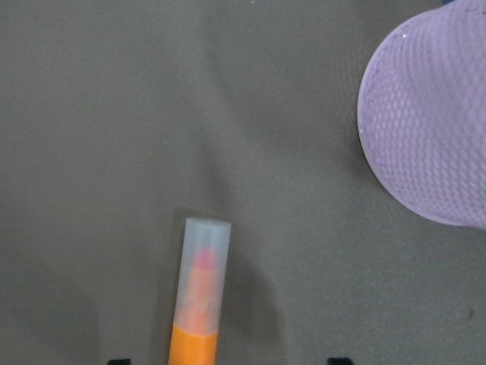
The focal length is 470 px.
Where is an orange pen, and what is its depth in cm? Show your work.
Pixel: (194, 337)
Endpoints: (178, 290), (221, 295)
Size in the image = √((221 − 178)² + (295 − 290)²) = 43 px
True size ≈ 1.5 cm
Depth = focal length × true size ÷ size in the image = 470 × 1.5 ÷ 43 = 16.4 cm
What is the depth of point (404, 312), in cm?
17.5
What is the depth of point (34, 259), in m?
0.16
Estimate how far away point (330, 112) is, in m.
0.18
